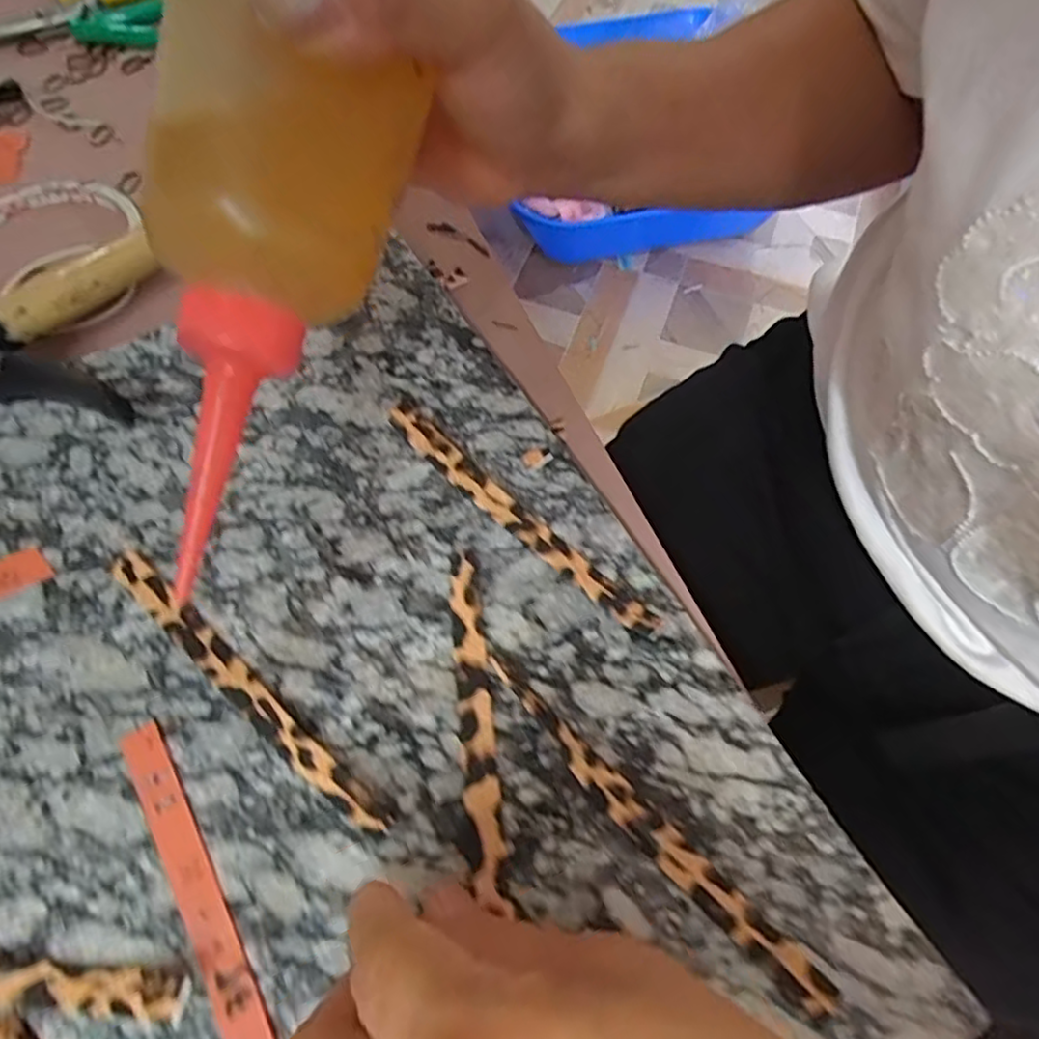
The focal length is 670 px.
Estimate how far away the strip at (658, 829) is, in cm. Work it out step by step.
Endpoints: (490, 667), (836, 1013)
Real size ≈ 14.8 cm
Size in the image = √((836 − 490)² + (1013 − 667)²) = 489 px
Depth = focal length × real size / size in the image = 670 × 14.8 / 489 = 20.3 cm
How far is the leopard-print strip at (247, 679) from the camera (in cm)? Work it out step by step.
Endpoints: (120, 554), (381, 832)
Real size ≈ 12.4 cm
Size in the image = √((381 − 120)² + (832 − 554)²) = 381 px
Depth = focal length × real size / size in the image = 670 × 12.4 / 381 = 21.8 cm
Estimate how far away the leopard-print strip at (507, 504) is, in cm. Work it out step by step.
Endpoints: (392, 408), (650, 631)
Real size ≈ 12.5 cm
Size in the image = √((650 − 392)² + (631 − 408)²) = 341 px
Depth = focal length × real size / size in the image = 670 × 12.5 / 341 = 24.6 cm
